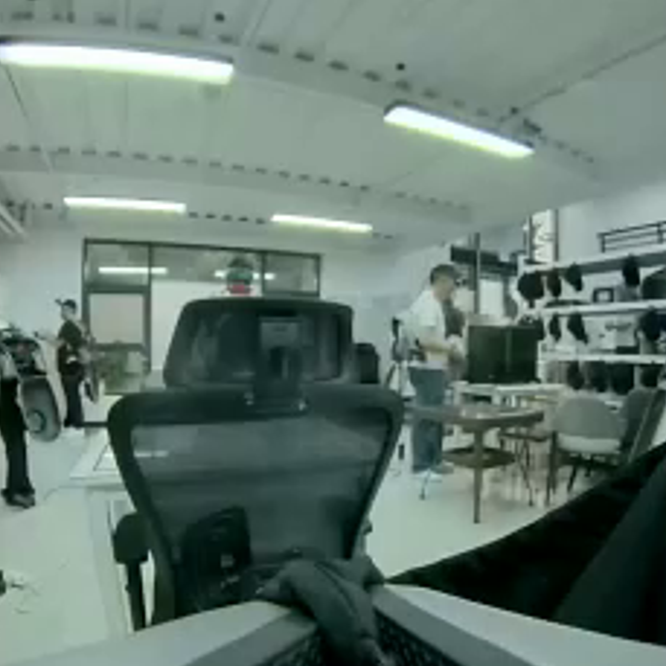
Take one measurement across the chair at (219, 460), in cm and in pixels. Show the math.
True span ≈ 50.6 cm
Opposite edges: (116, 466), (392, 452)
Apparent span = sqrt((392 - 116)^2 + (466 - 452)^2) = 276 px
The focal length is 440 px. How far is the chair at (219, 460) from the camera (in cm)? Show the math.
Depth = focal length * true span / apparent span = 440 * 50.6 / 276 = 80.7 cm
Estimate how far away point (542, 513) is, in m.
2.837
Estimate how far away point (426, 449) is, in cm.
344.4
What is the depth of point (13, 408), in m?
2.518
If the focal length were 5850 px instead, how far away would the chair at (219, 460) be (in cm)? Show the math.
Depth = focal length * true span / apparent span = 5850 * 50.6 / 276 = 1072.5 cm
